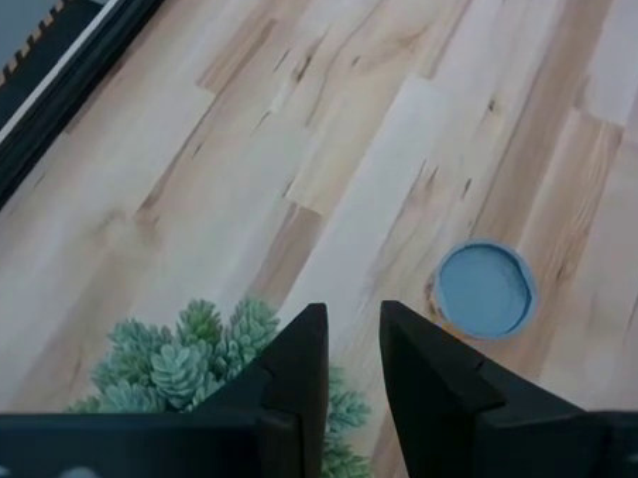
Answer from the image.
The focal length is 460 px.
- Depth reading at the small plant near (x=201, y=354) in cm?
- roughly 19 cm
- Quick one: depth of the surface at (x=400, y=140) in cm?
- roughly 37 cm
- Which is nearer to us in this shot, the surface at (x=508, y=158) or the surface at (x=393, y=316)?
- the surface at (x=393, y=316)
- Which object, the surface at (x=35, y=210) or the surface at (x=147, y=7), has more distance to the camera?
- the surface at (x=147, y=7)
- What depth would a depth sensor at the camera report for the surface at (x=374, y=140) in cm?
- roughly 37 cm
